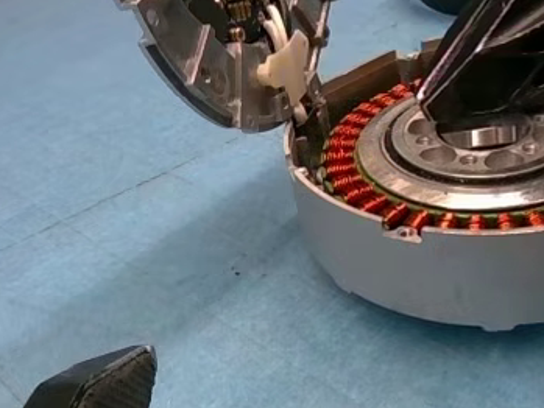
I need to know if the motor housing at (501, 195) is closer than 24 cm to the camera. yes
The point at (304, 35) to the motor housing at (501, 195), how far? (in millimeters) 66 mm
